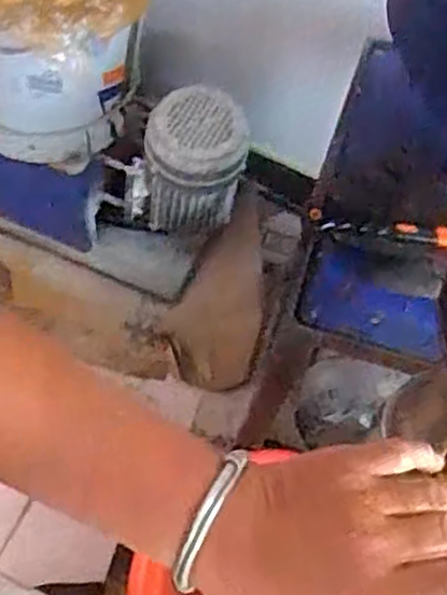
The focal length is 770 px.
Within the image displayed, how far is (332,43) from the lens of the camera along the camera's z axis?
1.290 meters

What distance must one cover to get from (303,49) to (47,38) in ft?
1.740

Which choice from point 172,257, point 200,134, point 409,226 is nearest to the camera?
point 409,226

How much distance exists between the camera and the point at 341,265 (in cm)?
83.3

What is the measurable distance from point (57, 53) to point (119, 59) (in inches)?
5.14

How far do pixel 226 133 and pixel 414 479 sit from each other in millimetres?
891

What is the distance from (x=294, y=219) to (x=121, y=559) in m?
0.721

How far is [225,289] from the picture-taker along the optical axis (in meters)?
1.503

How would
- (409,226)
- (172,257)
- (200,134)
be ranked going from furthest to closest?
(172,257), (200,134), (409,226)

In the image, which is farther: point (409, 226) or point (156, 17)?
point (156, 17)

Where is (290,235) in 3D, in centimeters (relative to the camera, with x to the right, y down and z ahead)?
(13.1, -12.4, 154.0)

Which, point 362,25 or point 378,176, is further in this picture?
point 362,25

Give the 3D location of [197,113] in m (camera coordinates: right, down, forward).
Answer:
(-0.041, -0.290, 1.209)

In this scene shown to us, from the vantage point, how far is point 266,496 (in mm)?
368

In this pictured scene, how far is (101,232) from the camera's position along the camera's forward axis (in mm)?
1486

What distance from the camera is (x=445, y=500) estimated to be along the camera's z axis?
0.381 meters

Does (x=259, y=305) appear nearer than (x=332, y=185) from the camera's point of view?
No

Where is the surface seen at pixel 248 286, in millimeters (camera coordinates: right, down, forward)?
(47, -23, 1498)

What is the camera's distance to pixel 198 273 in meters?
1.537

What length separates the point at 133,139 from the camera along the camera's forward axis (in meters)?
1.365

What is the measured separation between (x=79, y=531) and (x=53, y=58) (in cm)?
76.2

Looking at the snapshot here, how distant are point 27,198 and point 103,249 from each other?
0.180 meters

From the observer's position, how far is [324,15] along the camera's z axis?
1240mm
